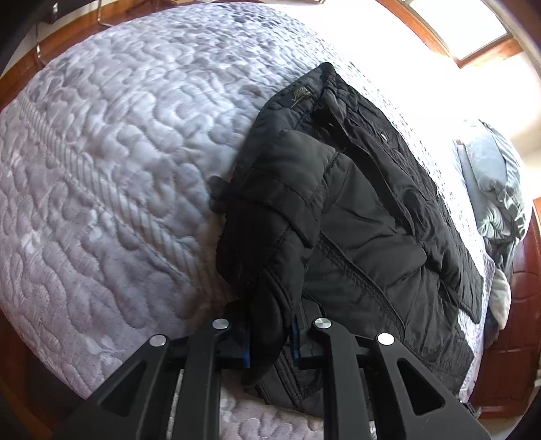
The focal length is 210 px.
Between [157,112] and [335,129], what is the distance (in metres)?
0.167

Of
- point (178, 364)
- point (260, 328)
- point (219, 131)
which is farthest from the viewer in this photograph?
point (219, 131)

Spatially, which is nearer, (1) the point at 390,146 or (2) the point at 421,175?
(1) the point at 390,146

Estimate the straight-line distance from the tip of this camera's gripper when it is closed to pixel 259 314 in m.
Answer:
0.047

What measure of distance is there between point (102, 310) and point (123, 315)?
1.4 centimetres

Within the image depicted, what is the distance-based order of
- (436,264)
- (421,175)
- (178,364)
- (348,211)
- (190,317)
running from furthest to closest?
1. (421,175)
2. (436,264)
3. (348,211)
4. (190,317)
5. (178,364)

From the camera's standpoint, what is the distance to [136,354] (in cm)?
5.3

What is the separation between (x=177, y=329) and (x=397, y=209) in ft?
0.798

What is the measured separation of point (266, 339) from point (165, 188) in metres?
0.102

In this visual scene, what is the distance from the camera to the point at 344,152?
0.630 feet

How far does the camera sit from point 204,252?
12.0 centimetres

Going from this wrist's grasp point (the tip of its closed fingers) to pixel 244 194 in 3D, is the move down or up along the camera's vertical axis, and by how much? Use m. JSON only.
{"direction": "up", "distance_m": 0.051}

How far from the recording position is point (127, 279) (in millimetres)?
96

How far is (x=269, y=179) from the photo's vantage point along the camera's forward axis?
95mm

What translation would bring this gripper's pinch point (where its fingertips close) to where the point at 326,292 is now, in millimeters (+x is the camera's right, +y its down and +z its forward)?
(39, 9, 5)

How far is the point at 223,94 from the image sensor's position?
147 millimetres

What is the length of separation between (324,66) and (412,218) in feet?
0.815

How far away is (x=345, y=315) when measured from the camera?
0.455ft

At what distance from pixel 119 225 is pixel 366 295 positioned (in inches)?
7.24

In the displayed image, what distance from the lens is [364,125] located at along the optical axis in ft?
0.796

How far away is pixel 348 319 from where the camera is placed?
5.47 inches

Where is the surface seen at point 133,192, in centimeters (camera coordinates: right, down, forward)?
(-8.4, -2.2, 10.5)

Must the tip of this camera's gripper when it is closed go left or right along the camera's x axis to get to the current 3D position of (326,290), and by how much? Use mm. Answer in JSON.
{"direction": "right", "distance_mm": 39}

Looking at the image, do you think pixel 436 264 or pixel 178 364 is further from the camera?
pixel 436 264

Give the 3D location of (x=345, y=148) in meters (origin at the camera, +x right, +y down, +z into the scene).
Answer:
(0.077, -0.083, 0.192)

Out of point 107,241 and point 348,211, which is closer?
point 107,241

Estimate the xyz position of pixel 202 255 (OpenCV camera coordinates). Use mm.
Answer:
(-40, 16, 119)
